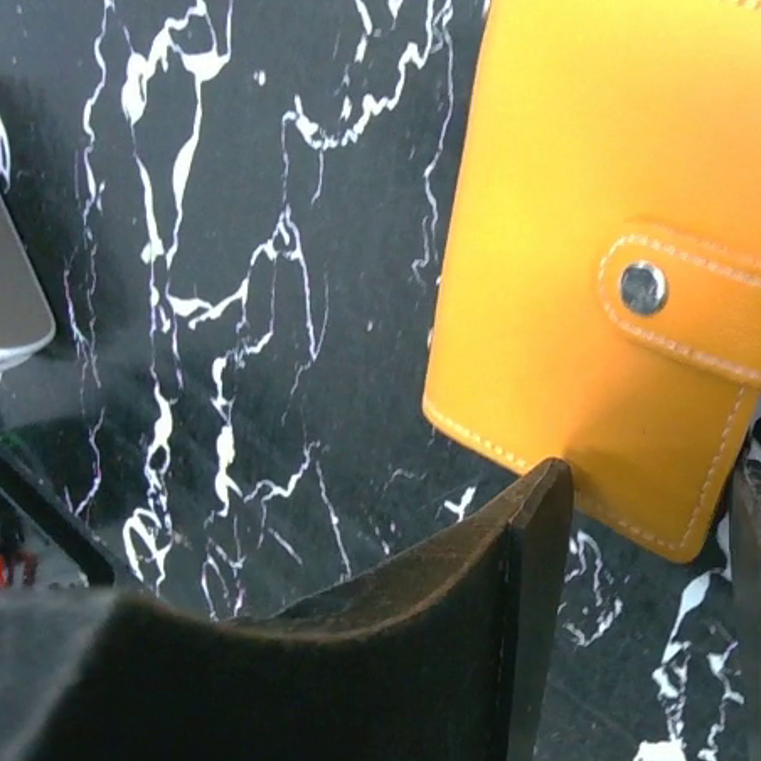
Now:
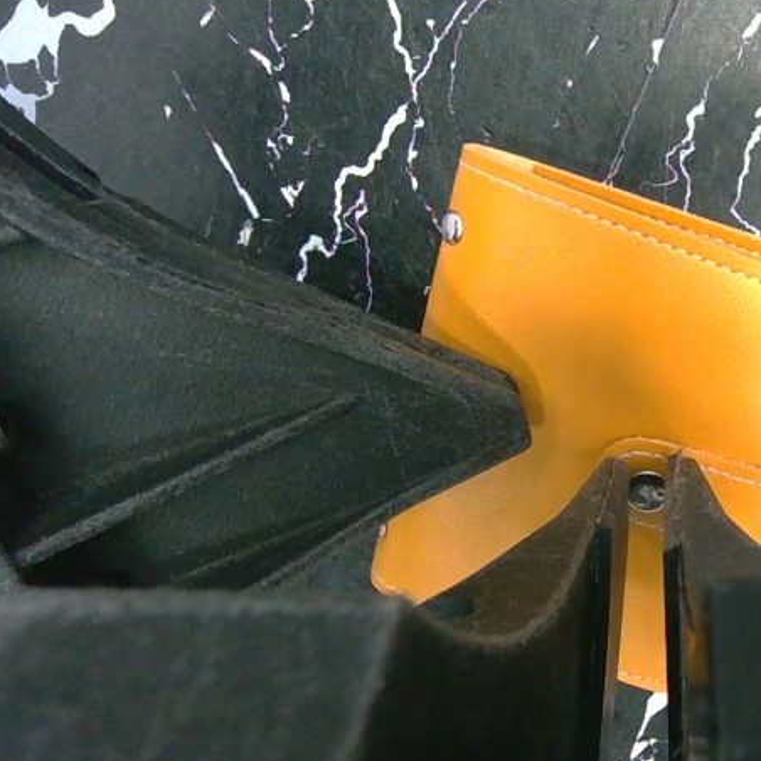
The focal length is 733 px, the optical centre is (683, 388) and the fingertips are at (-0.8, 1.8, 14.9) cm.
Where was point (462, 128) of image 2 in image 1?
out of view
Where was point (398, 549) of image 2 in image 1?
[442, 372]
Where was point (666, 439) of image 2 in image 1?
[668, 222]
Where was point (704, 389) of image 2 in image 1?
[713, 157]
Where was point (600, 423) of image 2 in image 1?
[599, 201]
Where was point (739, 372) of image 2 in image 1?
[754, 133]
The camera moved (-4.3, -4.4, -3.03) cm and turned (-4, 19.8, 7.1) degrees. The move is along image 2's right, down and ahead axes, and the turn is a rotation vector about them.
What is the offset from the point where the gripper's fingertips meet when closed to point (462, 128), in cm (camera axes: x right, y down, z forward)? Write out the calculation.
In image 1: out of view, so can't triangulate
Depth ≈ 14.8 cm
Right of the camera = (x - centre x) × depth / focal length = (462 - 683) × 14.8 / 733 = -4.5 cm
Down from the camera = (y - centre y) × depth / focal length = (128 - 388) × 14.8 / 733 = -5.2 cm
Offset = (right, down, depth) - fingertips = (-4.5, -5.2, 14.8) - (-0.8, 1.8, 14.9) = (-3.7, -7.0, -0.1) cm
Is that point where the fingertips would close? no
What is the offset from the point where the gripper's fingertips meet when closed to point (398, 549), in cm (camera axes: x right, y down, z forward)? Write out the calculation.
In image 1: (442, 372)
Lens distortion: small
Corrected for the turn = (442, 372) rotated by (4, -19.8, -7.1) degrees = (106, 366)
Shift in x = 106 - 398 = -292 px
Pixels from centre = 106 - 683 = -577 px
Depth = (focal length × move right - pixels from centre × move ahead) / shift = (733 × (-4.3) - (-577) × (-3.03)) / (-292) = (-3151.9 - 1748.31) / (-292) = -4900.21 / (-292) = 16.8 cm
Right of the camera = (x - centre x) × depth / focal length = (398 - 683) × 16.8 / 733 = -6.5 cm
Down from the camera = (y - centre y) × depth / focal length = (549 - 388) × 16.8 / 733 = 3.7 cm
Offset = (right, down, depth) - fingertips = (-6.5, 3.7, 16.8) - (-0.8, 1.8, 14.9) = (-5.7, 1.9, 1.9) cm
Is that point where the fingertips would close? no
